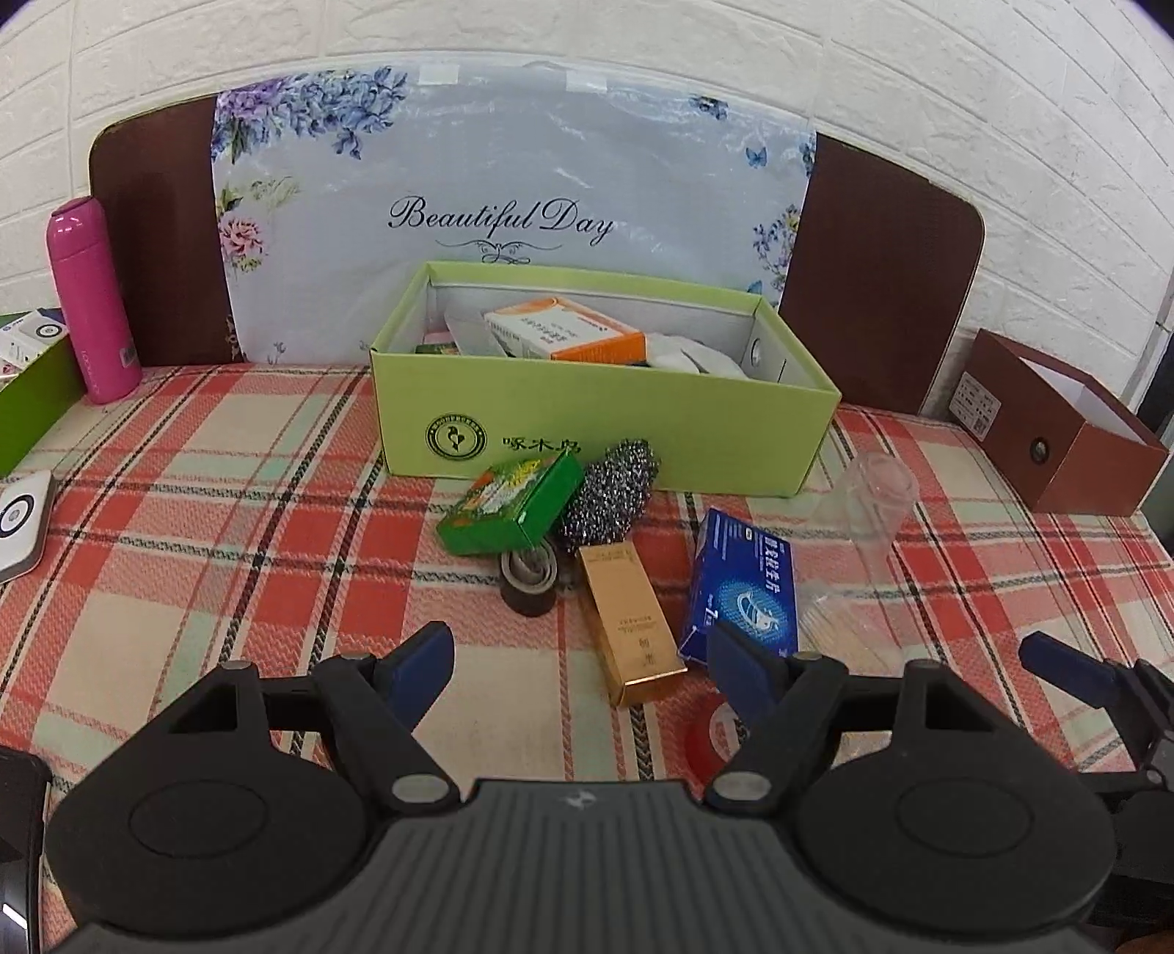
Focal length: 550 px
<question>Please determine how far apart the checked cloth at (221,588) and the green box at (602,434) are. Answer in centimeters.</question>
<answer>About 23 cm, straight-line.</answer>
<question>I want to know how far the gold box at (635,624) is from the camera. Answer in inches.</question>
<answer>Maybe 10 in.</answer>
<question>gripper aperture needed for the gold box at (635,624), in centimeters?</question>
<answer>Just about 3 cm.</answer>
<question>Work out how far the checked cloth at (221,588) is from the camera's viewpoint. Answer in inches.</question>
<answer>10 in.</answer>
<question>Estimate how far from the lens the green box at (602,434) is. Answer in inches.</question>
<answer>I'd estimate 12 in.</answer>
